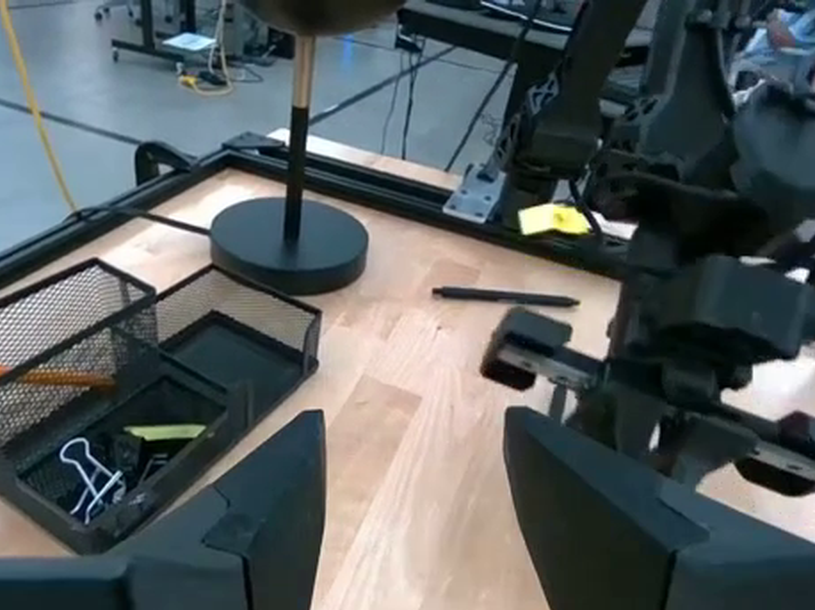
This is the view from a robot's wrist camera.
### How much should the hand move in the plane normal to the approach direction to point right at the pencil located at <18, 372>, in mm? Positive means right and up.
[-176, -61]

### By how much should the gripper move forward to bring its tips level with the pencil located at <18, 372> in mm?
157

